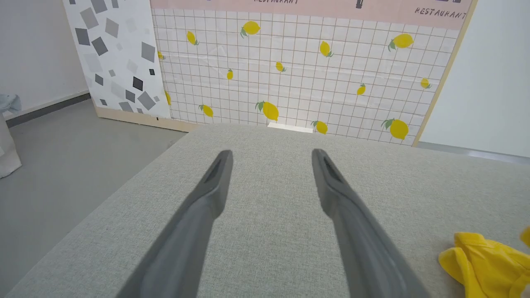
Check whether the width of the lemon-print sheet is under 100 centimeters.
yes
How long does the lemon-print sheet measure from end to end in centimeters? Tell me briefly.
I'd put the lemon-print sheet at 119.5 centimeters.
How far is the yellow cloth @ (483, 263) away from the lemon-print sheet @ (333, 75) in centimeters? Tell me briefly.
Around 77.1 centimeters.
